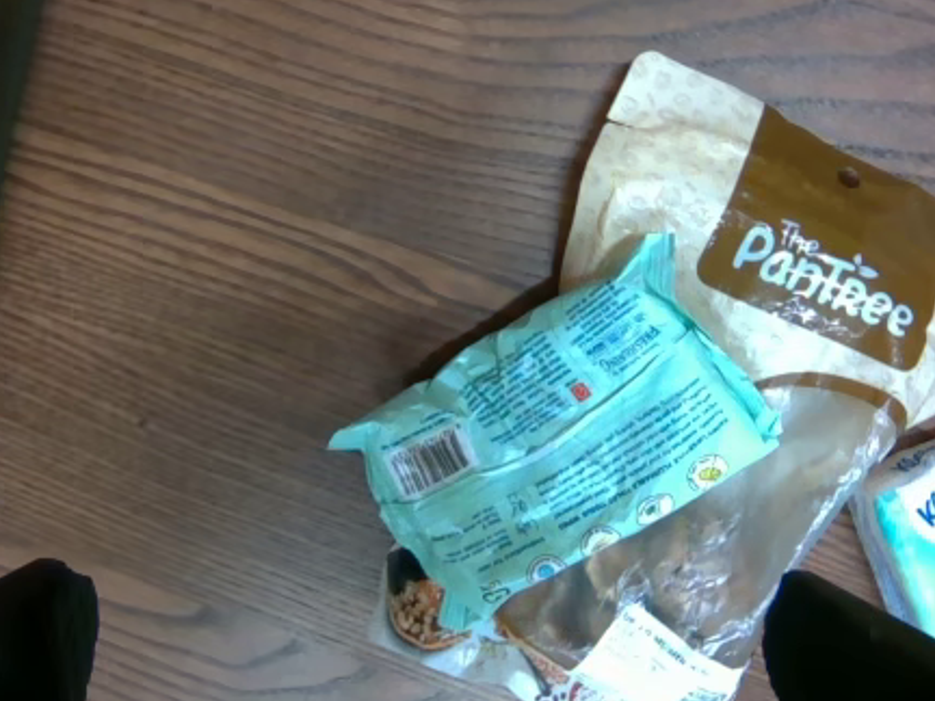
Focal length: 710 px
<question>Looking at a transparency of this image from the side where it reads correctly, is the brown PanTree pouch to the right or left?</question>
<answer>right</answer>
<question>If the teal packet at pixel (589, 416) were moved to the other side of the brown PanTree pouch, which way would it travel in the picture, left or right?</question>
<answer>right</answer>
